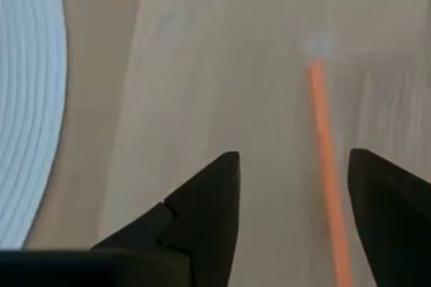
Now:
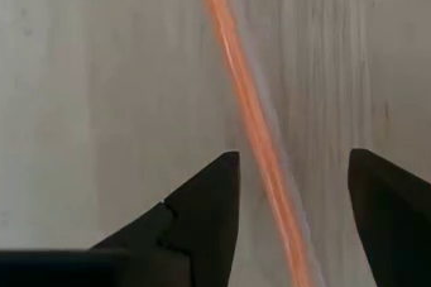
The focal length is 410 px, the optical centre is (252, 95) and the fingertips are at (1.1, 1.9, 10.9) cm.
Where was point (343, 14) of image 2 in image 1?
[405, 107]
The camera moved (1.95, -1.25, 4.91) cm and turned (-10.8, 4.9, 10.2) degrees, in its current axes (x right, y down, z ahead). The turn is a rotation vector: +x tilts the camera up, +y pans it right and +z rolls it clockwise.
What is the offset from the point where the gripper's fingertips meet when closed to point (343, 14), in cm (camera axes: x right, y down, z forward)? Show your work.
Match in image 1: (405, 107)
Lens distortion: small
With the camera's turn undone = (405, 107) rotated by (10.8, -4.9, -10.2) degrees = (362, 6)
Shift in x = 362 - 343 = 19 px
Pixels from centre = 362 - 252 = 110 px
Depth = (focal length * move right - pixels from centre * move ahead) / shift = (410 * 1.95 - 110 * 4.91) / 19 = (799.5 - 540.1) / 19 = 259.4 / 19 = 13.7 cm
Right of the camera = (x - centre x) * depth / focal length = (343 - 252) * 13.7 / 410 = 3.0 cm
Down from the camera = (y - centre y) * depth / focal length = (14 - 95) * 13.7 / 410 = -2.7 cm
From the fingertips = (right, down, depth) - fingertips = (3.0, -2.7, 13.7) - (1.1, 1.9, 10.9) = (1.9, -4.6, 2.8) cm
Between the fingers? no
